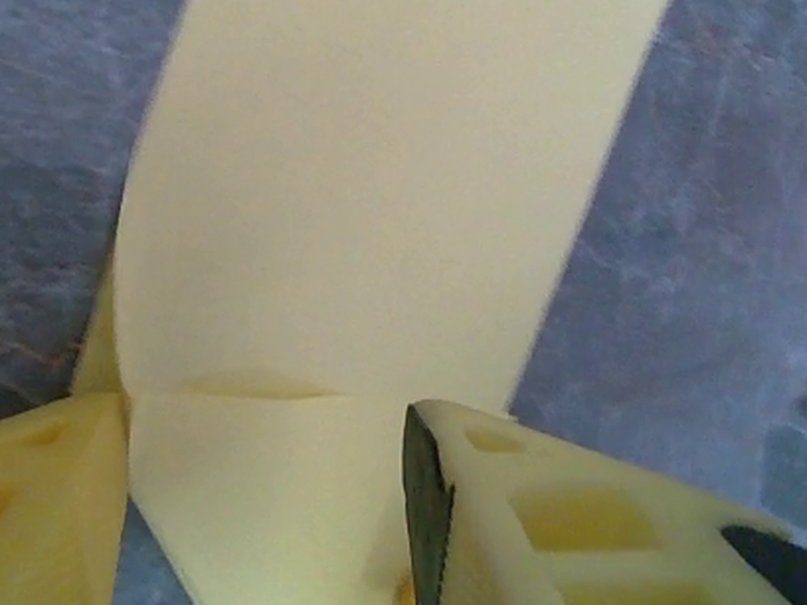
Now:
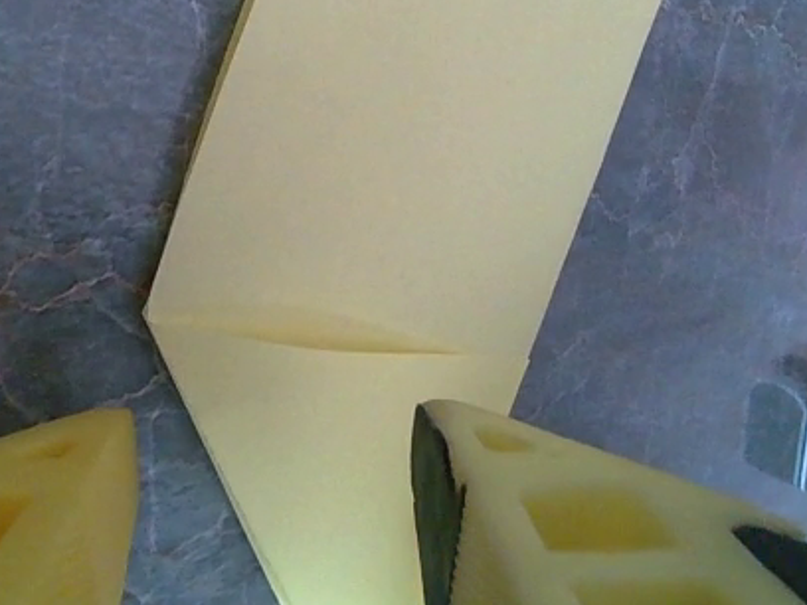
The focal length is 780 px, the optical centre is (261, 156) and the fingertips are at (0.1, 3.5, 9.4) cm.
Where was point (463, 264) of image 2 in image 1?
[431, 320]
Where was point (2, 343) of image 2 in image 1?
out of view
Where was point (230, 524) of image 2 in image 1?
out of view
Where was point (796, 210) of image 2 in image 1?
out of view
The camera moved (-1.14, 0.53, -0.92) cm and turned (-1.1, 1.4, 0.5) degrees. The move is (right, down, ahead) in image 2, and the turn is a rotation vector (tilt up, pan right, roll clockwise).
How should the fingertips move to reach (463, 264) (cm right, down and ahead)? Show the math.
In image 1: (431, 320)
Lens distortion: small
Without the rotation = (431, 320) rotated by (1.1, -1.4, -0.5) degrees = (412, 302)
Shift in x = 412 - 463 = -51 px
Pixels from centre = 412 - 261 = 151 px
Depth = (focal length * move right - pixels from centre * move ahead) / shift = (780 * (-1.14) - 151 * (-0.92)) / (-51) = (-889.2 - (-138.92)) / (-51) = -750.28 / (-51) = 14.7 cm
Right of the camera = (x - centre x) * depth / focal length = (463 - 261) * 14.7 / 780 = 3.8 cm
Down from the camera = (y - centre y) * depth / focal length = (264 - 156) * 14.7 / 780 = 2.0 cm
From the fingertips = (right, down, depth) - fingertips = (3.8, 2.0, 14.7) - (0.1, 3.5, 9.4) = (3.7, -1.5, 5.3) cm
Would the fingertips close on that exact spot? no
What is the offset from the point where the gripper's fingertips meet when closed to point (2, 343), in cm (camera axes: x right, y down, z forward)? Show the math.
In image 1: out of view, so can't triangulate
Estimated depth ≈ 9.0 cm
Right of the camera = (x - centre x) * depth / focal length = (2 - 261) * 9.0 / 780 = -3.0 cm
Down from the camera = (y - centre y) * depth / focal length = (343 - 156) * 9.0 / 780 = 2.2 cm
From the fingertips = (right, down, depth) - fingertips = (-3.0, 2.2, 9.0) - (0.1, 3.5, 9.4) = (-3.1, -1.3, -0.4) cm
Would the fingertips close on that exact spot? maybe
